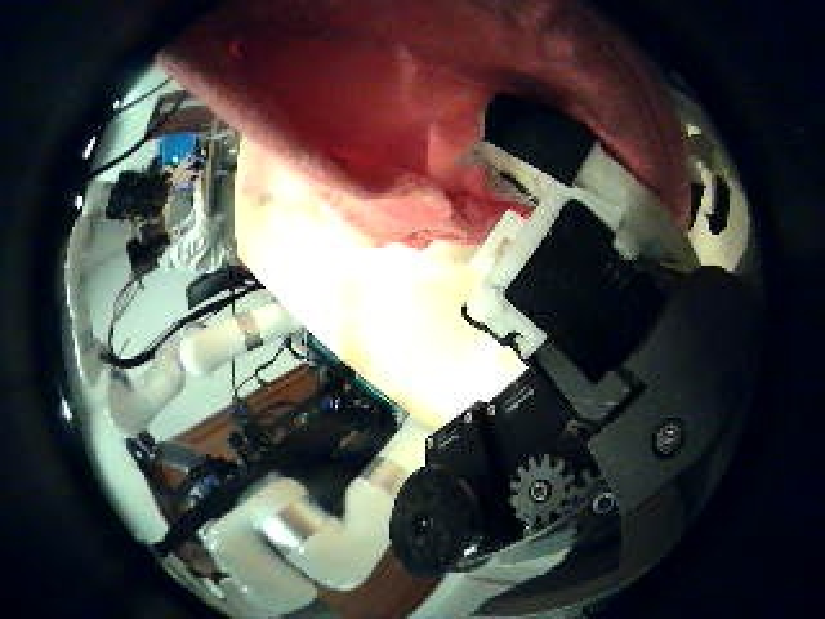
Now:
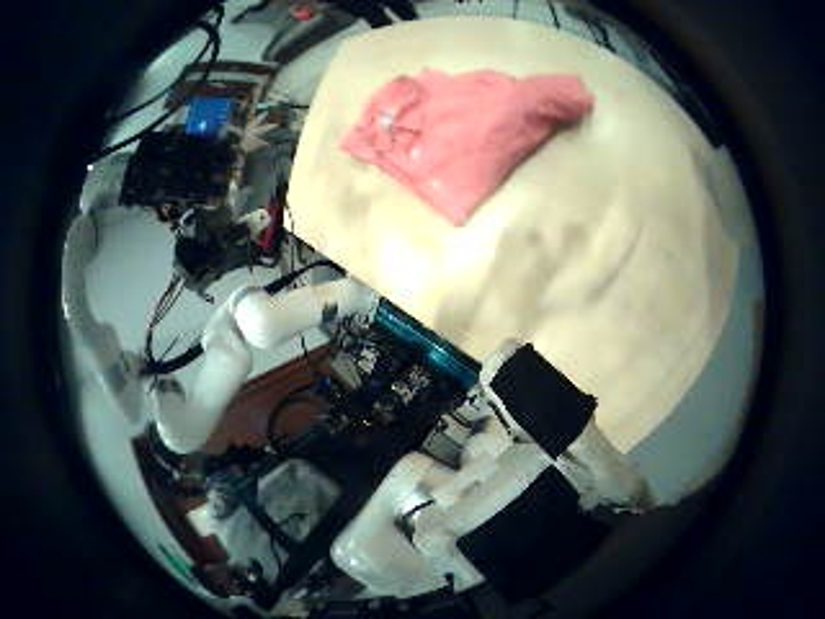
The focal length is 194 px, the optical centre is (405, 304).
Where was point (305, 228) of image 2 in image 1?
[247, 257]
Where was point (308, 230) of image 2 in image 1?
[248, 259]
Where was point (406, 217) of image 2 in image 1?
[295, 243]
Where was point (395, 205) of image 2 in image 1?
[288, 231]
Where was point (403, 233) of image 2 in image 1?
[296, 259]
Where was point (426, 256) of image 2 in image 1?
[314, 281]
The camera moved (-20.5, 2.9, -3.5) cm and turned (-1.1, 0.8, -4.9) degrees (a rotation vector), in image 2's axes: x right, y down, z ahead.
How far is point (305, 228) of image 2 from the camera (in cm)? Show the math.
Same point in image 1: (247, 257)
Lens distortion: too large to triangulate
Estimated depth: about 55.4 cm
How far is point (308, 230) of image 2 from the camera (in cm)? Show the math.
Same point in image 1: (248, 259)
Lens distortion: too large to triangulate
Estimated depth: about 55.0 cm
